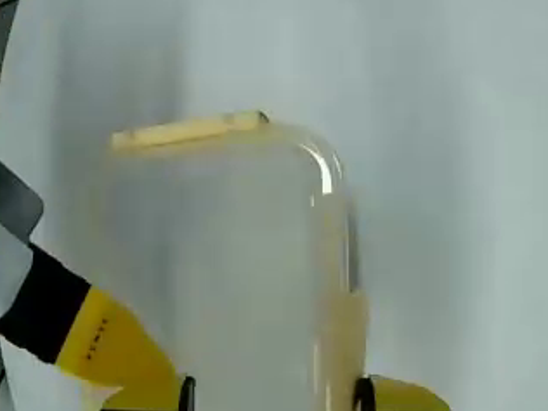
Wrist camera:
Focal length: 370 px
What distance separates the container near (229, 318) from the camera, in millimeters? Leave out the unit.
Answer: 195
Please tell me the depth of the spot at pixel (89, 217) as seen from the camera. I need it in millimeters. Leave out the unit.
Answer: 224
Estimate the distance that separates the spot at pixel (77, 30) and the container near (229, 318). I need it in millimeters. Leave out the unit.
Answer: 249
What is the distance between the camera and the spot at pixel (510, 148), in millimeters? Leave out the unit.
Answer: 164
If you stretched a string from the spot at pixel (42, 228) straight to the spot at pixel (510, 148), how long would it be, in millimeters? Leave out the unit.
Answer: 311
